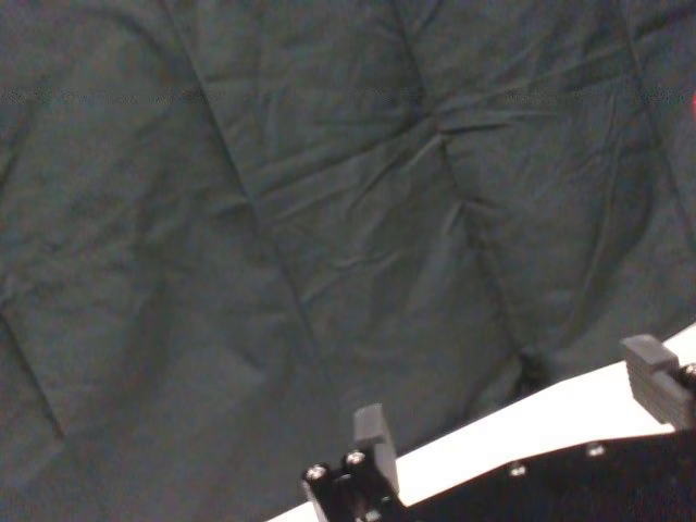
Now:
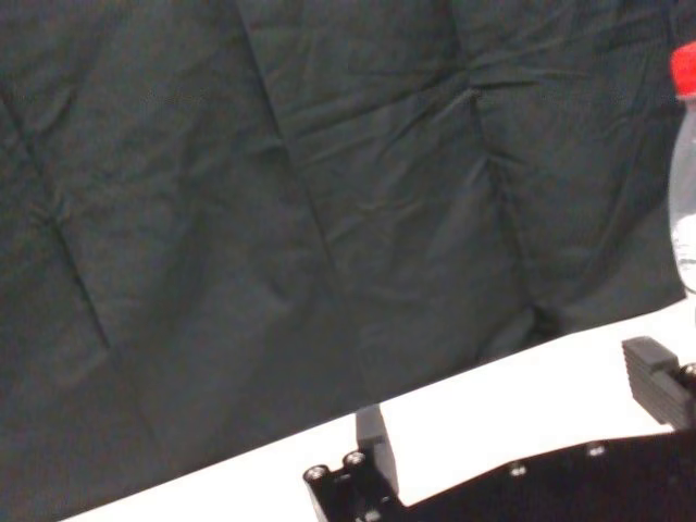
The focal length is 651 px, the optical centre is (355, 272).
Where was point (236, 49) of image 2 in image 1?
[192, 105]
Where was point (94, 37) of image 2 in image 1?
[34, 99]
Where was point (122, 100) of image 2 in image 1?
[68, 165]
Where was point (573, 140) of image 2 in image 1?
[548, 181]
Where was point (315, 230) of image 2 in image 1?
[288, 290]
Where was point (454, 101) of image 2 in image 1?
[424, 148]
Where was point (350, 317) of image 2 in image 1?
[330, 381]
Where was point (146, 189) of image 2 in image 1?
[98, 260]
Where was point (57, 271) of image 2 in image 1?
[0, 358]
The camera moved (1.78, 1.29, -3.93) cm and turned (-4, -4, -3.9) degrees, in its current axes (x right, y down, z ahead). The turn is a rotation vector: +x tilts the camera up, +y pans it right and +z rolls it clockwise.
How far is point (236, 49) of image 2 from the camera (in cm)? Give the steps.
Same point in image 1: (192, 105)
Lens distortion: small
With the camera's turn undone = (192, 105) rotated by (4, 4, 3.9) degrees = (250, 49)
Disparity in x = 250 - 236 = 14 px
Pixels from centre = 250 - 355 = -105 px
Depth = (focal length * move right - pixels from centre * move ahead) / disparity = (651 * 1.78 - (-105) * (-3.93)) / 14 = (1158.78 - 412.65) / 14 = 746.13 / 14 = 53.3 cm
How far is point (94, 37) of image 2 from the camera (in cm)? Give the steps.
Same point in image 1: (34, 99)
Lens distortion: small
With the camera's turn undone = (34, 99) rotated by (4, 4, 3.9) degrees = (96, 36)
Disparity in x = 96 - 94 = 2 px, too small to triangulate
Depth ~ 50.9 cm
